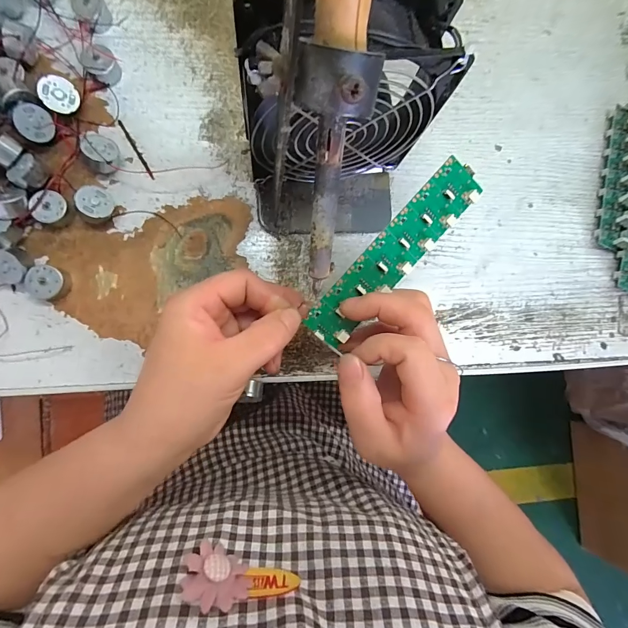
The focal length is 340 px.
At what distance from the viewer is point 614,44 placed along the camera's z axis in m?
0.334

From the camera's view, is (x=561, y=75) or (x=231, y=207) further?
(x=561, y=75)

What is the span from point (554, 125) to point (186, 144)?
33.0 centimetres

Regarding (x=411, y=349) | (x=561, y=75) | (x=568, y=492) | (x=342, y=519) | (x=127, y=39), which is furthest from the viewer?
(x=568, y=492)

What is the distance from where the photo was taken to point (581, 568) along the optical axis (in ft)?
3.441

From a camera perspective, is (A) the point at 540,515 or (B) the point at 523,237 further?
(A) the point at 540,515

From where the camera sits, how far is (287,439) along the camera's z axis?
1.247ft

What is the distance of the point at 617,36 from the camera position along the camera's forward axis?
1.102 ft

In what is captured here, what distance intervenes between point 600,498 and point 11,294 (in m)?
1.319

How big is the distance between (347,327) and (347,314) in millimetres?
16

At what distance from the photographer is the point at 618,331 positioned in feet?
1.013

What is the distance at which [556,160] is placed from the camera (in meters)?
0.315

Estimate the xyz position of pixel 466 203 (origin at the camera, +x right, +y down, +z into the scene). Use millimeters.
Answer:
(95, -69, 212)

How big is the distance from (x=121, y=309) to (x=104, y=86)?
0.173 metres

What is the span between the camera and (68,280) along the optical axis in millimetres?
251

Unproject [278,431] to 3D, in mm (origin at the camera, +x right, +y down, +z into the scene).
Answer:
(-41, 137, 397)

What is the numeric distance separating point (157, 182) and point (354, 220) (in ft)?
0.520

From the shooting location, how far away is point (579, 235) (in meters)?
0.312

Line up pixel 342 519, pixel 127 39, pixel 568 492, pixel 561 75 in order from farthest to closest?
pixel 568 492 → pixel 561 75 → pixel 127 39 → pixel 342 519

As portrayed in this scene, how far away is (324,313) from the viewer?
0.216 metres

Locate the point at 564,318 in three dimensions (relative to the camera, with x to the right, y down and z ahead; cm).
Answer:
(22.3, 0.4, 30.3)

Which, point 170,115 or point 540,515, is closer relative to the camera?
point 170,115

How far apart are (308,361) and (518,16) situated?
0.378 m
